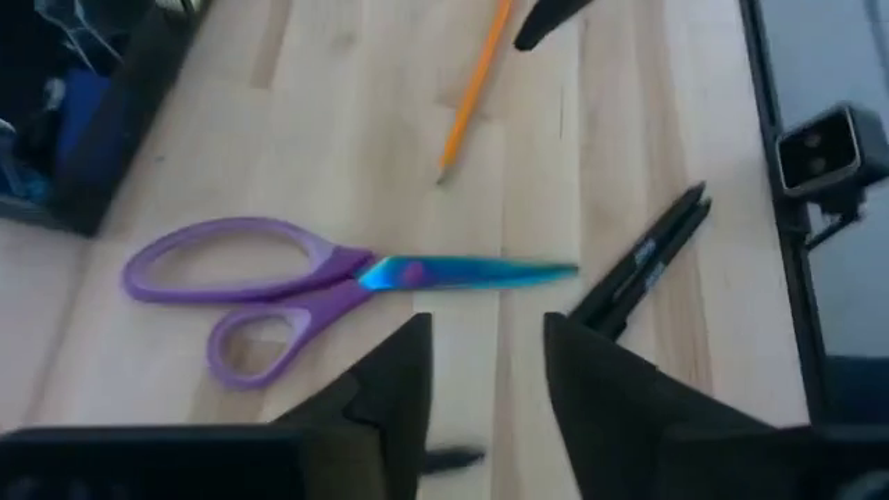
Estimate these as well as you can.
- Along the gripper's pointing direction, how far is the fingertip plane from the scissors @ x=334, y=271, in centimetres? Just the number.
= 11.0
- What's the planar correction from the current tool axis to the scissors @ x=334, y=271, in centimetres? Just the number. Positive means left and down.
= +6.7, +2.9
